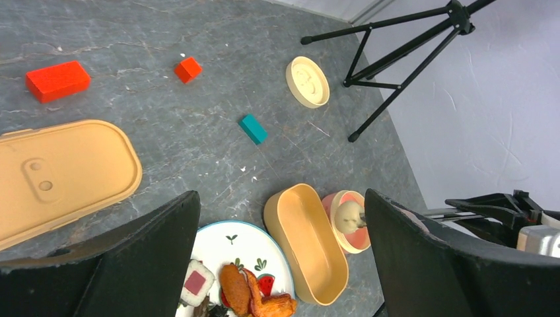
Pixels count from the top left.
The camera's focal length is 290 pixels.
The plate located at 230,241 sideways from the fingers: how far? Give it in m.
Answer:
Measured sideways from the fingers, the position of the plate located at 230,241 is 0.073 meters to the left.
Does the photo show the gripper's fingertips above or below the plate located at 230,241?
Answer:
The gripper's fingertips appear above the plate located at 230,241 in the photo.
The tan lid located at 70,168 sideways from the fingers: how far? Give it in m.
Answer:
Measured sideways from the fingers, the position of the tan lid located at 70,168 is 0.225 meters to the left.
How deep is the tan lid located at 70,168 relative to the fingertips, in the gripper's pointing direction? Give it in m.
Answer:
The approach depth from the fingertips to the tan lid located at 70,168 is about 0.105 meters.
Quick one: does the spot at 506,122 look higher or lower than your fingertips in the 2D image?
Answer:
In the 2D image, the spot at 506,122 appears higher than the fingertips.
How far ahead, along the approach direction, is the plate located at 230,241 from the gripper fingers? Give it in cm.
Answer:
In the gripper's forward direction, the gap from the tips to the plate located at 230,241 measures 8.3 centimeters.
